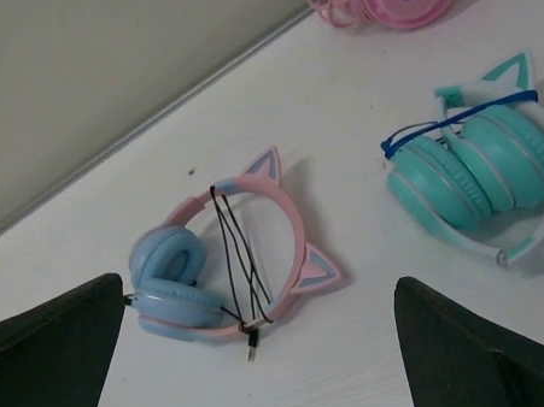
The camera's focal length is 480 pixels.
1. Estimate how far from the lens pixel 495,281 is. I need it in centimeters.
36.9 cm.
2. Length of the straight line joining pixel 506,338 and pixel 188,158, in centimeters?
60.4 cm.
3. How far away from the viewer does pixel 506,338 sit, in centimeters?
9.1 cm.
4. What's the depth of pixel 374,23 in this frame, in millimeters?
583 mm.
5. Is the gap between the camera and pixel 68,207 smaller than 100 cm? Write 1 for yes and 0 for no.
1
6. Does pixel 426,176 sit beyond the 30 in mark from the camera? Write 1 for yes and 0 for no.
0
